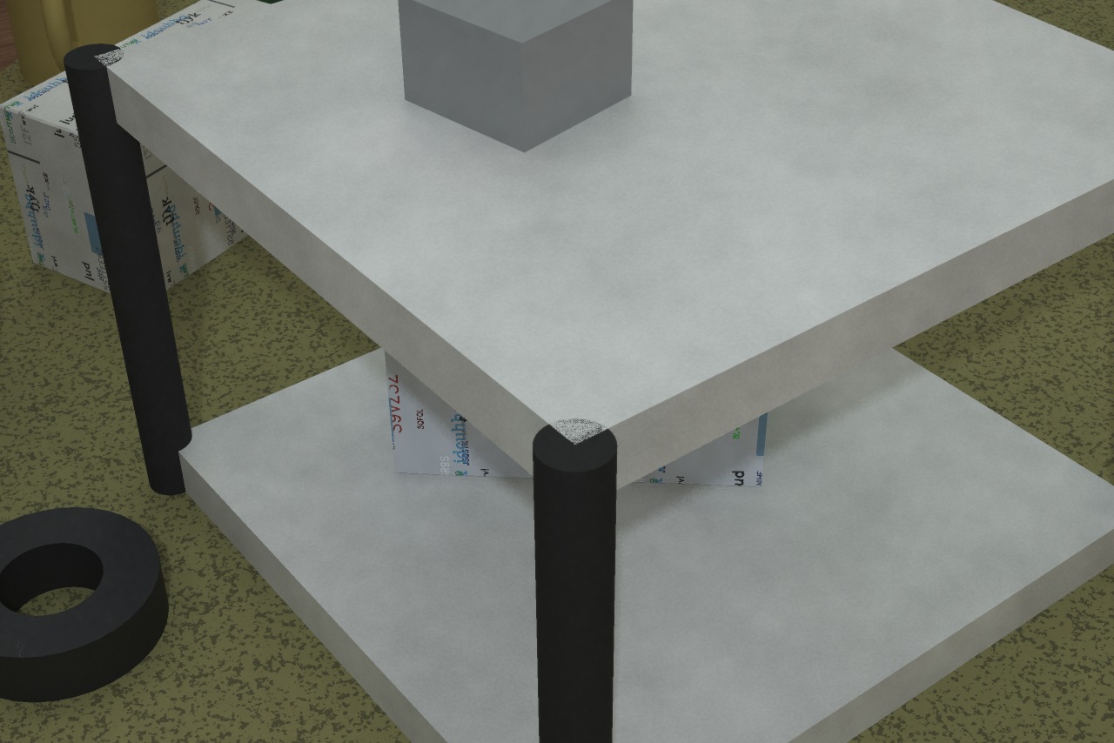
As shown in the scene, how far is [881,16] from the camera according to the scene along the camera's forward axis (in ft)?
1.623

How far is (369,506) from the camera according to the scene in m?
0.532

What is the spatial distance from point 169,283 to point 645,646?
28.3cm

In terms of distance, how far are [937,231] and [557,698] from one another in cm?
14.3

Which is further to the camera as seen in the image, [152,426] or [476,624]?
[152,426]

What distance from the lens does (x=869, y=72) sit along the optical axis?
1.524ft

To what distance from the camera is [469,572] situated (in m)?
0.507

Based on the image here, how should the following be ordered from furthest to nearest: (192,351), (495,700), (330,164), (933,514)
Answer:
(192,351) → (933,514) → (495,700) → (330,164)

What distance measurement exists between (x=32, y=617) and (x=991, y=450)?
0.311 m

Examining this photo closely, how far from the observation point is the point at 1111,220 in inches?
16.75

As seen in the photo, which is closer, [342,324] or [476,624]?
[476,624]

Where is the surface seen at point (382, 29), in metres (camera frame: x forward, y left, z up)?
(0.490, 0.052, 0.101)

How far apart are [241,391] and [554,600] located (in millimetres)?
291

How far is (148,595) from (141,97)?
149 millimetres

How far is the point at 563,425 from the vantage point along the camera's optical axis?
338mm

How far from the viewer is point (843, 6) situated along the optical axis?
0.500 m

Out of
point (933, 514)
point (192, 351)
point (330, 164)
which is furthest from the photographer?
point (192, 351)

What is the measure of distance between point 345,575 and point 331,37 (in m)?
0.162

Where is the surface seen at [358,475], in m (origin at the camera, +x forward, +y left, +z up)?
(0.545, 0.065, -0.034)

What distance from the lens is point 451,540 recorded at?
1.703 feet

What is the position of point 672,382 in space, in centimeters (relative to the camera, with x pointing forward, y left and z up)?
(34.9, -2.4, -0.2)

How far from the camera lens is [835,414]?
1.867ft
